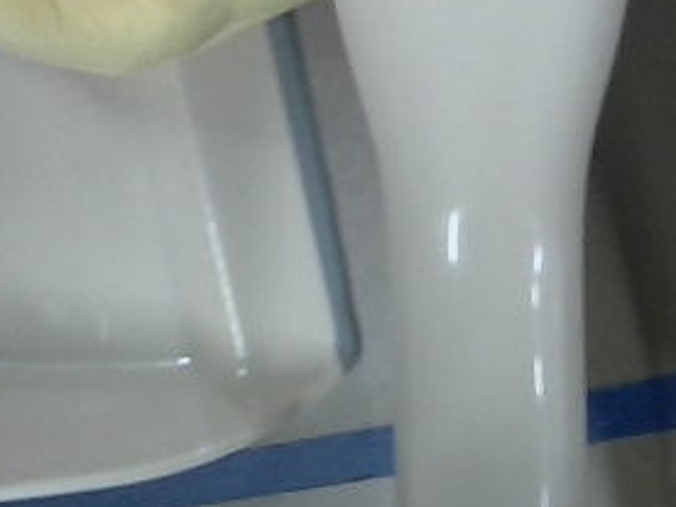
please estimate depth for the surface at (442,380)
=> It's 0.129 metres away.
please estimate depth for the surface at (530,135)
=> It's 0.126 metres away.
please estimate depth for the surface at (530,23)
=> It's 0.125 metres away.
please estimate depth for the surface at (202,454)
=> It's 0.198 metres away.
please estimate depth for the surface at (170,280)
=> It's 0.204 metres away.
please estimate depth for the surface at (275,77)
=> It's 0.191 metres away.
